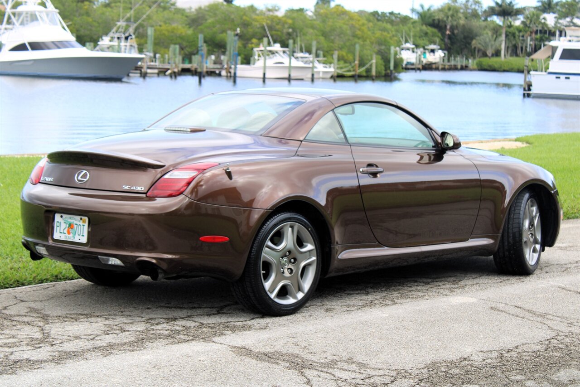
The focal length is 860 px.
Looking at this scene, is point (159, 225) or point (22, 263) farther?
point (22, 263)

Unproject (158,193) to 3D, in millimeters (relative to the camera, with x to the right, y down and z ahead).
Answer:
(-765, -1, 5012)

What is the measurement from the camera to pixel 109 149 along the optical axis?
17.3ft

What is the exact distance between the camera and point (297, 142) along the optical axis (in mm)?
5746

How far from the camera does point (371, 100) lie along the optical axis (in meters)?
6.37

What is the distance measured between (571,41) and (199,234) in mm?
61844

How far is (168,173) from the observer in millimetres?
5059

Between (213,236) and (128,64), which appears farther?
(128,64)

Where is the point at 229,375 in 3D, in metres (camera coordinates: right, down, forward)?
(-0.30, 0.91, 4.30)

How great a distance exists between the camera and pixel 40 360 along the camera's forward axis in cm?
443

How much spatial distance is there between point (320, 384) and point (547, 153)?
44.4 ft

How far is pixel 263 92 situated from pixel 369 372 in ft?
8.69

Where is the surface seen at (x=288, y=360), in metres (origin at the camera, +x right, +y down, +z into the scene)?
(-0.01, 0.89, 4.57)

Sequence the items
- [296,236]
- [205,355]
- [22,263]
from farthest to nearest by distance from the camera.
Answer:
[22,263] > [296,236] > [205,355]

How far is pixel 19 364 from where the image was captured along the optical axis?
436 centimetres

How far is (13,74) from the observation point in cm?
7519

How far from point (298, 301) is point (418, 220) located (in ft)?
4.01

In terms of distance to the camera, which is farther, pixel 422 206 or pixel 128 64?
pixel 128 64

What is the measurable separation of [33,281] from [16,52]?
70693mm

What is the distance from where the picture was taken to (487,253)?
691 centimetres

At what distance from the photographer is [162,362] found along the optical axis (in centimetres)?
445

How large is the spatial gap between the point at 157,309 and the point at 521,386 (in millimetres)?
2408

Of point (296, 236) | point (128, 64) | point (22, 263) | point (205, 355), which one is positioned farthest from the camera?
point (128, 64)
